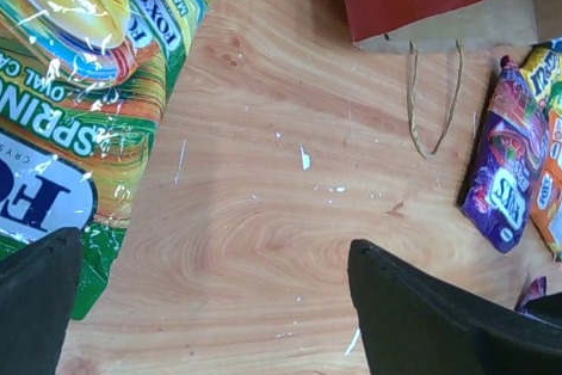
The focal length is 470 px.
Measured along the approach axis, the fingertips are short of the green packet at (10, 31) by 2.0 in.
To line up with the purple packet at (511, 153), the gripper must shift right.
In this image, the green packet at (10, 31) sits on the gripper's left.
